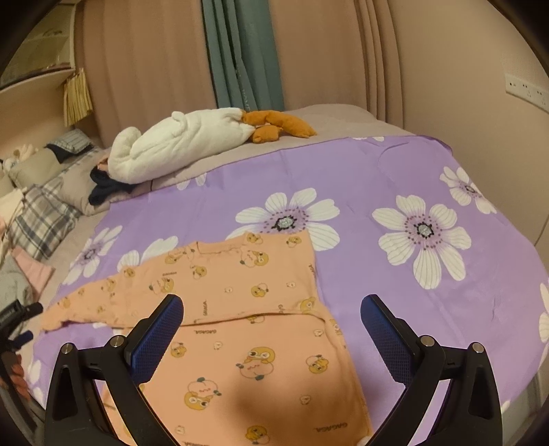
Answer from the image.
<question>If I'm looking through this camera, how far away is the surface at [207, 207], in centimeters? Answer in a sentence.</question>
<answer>From the lens, the surface at [207, 207] is about 54.0 cm away.</answer>
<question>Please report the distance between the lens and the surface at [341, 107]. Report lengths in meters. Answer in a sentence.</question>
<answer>From where the picture was taken, the surface at [341, 107] is about 1.026 m away.</answer>
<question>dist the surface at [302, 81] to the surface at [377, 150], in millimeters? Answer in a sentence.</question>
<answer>The segment joining the surface at [302, 81] and the surface at [377, 150] has a length of 891 mm.</answer>
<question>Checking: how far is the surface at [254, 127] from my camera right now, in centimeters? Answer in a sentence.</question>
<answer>In camera coordinates, the surface at [254, 127] has a depth of 73.9 cm.</answer>
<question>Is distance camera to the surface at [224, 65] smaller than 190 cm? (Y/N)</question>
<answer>Y</answer>
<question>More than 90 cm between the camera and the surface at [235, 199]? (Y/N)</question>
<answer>N</answer>
